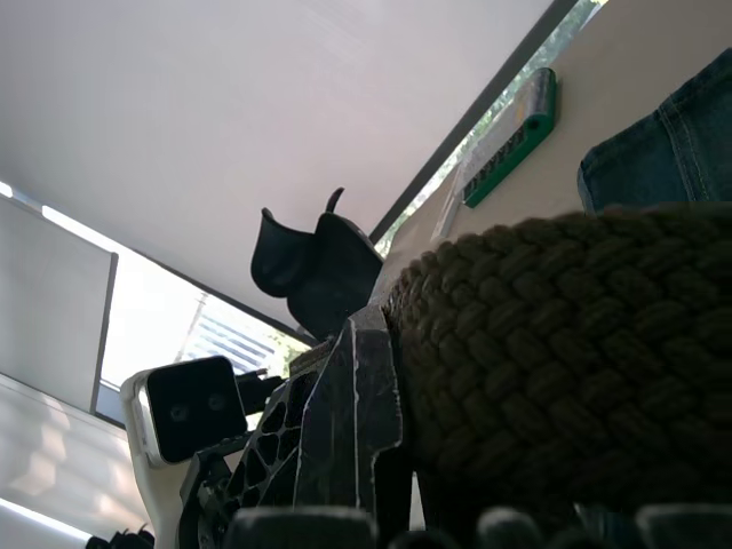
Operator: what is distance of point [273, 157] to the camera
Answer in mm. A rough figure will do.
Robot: 1110 mm
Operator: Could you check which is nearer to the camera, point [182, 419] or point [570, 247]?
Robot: Point [570, 247]
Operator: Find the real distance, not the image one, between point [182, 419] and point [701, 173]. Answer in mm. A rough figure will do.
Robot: 293 mm
